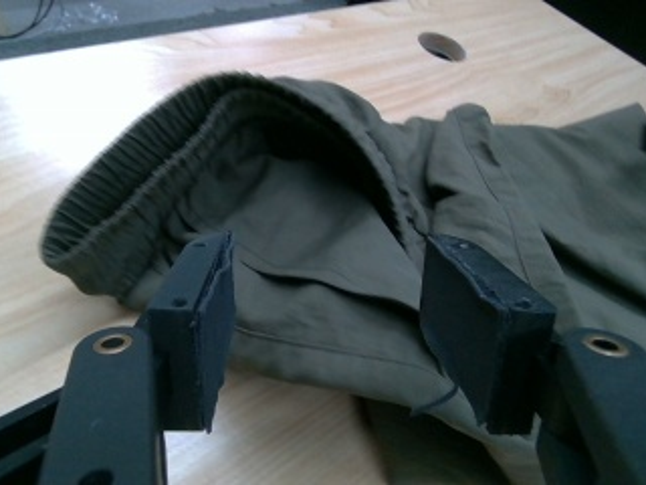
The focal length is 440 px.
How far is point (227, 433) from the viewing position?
0.574 feet

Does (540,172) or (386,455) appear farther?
(540,172)

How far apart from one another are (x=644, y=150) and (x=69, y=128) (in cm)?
36.8

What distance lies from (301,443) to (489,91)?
347 mm

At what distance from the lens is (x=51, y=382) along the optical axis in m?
0.166

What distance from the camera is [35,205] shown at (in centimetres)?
20.9

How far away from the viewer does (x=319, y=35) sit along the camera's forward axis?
384 mm

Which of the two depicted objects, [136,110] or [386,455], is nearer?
[386,455]

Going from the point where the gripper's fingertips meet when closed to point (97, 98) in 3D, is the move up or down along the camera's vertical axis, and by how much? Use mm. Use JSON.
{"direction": "up", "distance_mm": 99}

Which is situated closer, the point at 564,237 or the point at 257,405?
the point at 257,405

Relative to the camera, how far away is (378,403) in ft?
0.651

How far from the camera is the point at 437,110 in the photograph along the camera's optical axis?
1.186 ft

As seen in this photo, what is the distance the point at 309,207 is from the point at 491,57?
33.1 cm

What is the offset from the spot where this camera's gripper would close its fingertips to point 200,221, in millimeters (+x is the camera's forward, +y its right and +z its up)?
(95, -61, 18)

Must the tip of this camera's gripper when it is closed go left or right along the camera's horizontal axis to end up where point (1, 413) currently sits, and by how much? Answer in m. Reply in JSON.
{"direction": "left", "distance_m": 0.122}

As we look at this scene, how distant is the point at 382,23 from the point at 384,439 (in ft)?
1.250

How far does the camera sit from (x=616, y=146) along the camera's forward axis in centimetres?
33.8

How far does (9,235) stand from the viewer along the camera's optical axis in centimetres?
19.6

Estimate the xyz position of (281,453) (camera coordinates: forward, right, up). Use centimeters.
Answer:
(17.7, -1.7, -8.6)

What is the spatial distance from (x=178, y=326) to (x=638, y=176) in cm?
36.0

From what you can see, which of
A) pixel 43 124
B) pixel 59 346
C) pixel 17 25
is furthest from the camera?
pixel 17 25

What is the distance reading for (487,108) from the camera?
385mm

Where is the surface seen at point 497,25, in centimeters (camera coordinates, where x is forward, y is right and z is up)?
(49.5, 19.1, 23.9)

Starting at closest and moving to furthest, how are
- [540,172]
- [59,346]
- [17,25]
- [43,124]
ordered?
[59,346], [43,124], [540,172], [17,25]

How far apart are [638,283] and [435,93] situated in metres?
0.206

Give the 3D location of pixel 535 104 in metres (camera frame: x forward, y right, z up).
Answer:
(0.411, 0.192, 0.126)

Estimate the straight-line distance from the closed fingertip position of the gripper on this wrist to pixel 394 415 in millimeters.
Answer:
112
